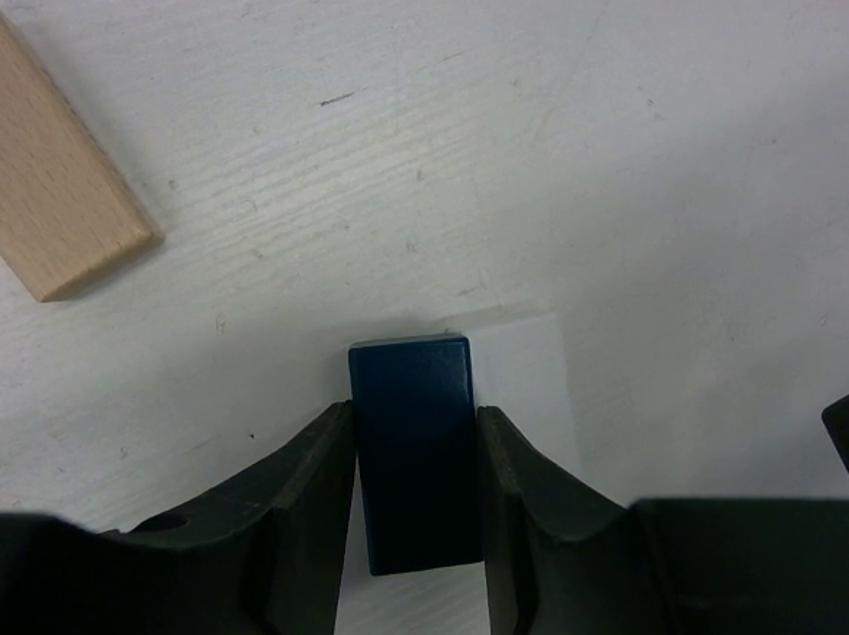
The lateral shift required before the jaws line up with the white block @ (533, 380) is 3.7 cm to the right.
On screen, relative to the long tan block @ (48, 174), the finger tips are lower.
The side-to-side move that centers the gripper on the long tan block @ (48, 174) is 7.8 cm to the left.
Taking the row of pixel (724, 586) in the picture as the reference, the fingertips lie above it.
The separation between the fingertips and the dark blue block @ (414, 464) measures 0.7 cm.
